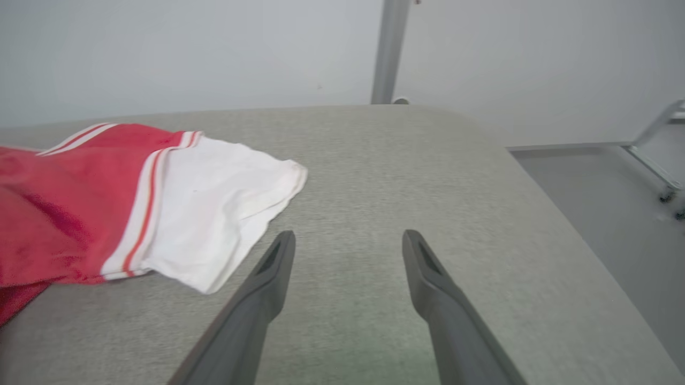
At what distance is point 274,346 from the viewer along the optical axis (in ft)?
0.51

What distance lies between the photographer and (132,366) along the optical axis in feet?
0.47

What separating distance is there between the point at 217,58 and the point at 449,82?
1.506 feet

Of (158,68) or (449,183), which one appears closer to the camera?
(449,183)

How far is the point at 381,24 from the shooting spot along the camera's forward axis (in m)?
0.43

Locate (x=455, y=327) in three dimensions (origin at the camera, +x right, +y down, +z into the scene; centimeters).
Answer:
(2.9, 3.4, 6.5)

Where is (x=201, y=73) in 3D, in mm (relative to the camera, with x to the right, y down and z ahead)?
(-220, -188, 416)

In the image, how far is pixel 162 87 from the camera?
16.43 inches

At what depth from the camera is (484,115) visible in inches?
25.97

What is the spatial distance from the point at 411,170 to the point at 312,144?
112 millimetres

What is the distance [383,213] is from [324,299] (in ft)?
0.30

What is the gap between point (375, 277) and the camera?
19.1 cm

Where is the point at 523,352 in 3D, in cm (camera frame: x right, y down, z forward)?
(11.7, 10.3, 16.5)

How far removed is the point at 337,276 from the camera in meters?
0.19

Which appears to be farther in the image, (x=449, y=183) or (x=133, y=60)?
(x=133, y=60)

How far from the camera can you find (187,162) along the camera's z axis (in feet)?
0.82

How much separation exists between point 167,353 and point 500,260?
0.788 ft

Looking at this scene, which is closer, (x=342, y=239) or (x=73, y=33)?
(x=342, y=239)

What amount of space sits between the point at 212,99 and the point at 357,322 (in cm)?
43.3

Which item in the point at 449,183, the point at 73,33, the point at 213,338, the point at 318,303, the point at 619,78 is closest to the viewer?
the point at 213,338

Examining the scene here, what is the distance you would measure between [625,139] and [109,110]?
1.43 m

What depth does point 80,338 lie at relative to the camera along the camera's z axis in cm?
15.2

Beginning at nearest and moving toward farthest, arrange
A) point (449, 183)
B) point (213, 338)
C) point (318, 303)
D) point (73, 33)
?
1. point (213, 338)
2. point (318, 303)
3. point (449, 183)
4. point (73, 33)
